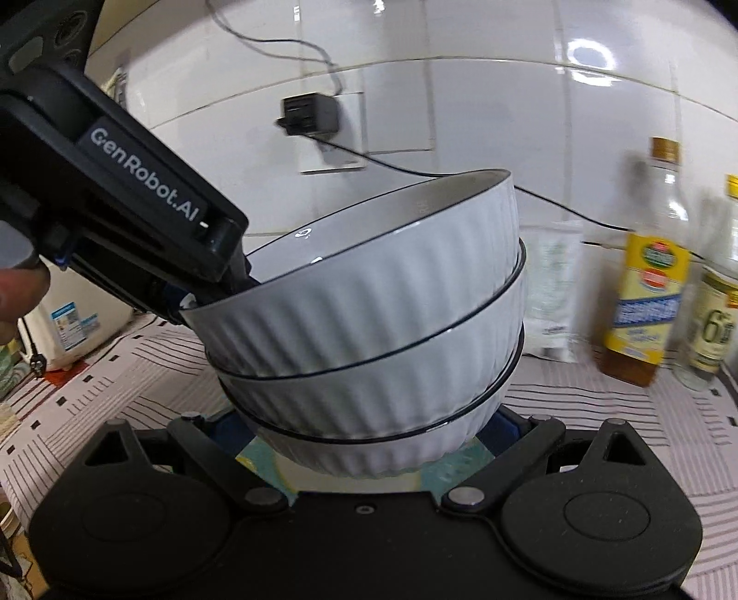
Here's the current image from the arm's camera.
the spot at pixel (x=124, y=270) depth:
125 mm
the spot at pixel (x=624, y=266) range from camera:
269 mm
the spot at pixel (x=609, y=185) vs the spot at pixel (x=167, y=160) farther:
the spot at pixel (x=609, y=185)
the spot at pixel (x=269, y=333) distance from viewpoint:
72 mm
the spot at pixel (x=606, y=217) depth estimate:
304 mm
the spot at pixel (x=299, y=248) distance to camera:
156 mm
